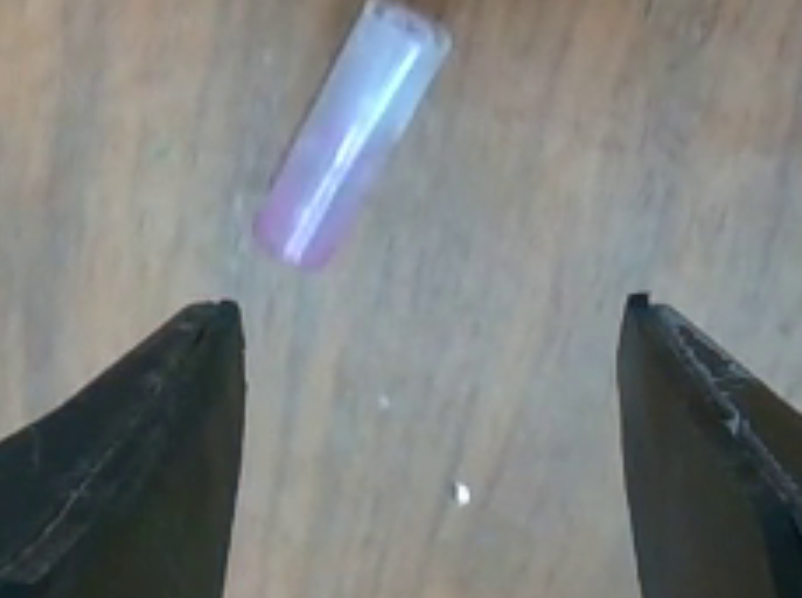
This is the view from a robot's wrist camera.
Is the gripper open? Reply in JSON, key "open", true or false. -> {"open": true}
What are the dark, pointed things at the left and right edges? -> gripper fingers
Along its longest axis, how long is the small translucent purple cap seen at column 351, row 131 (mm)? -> 40
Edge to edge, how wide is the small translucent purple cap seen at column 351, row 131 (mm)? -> 13
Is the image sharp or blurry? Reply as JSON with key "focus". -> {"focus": "blurry"}
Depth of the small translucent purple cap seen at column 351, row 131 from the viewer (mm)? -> 190
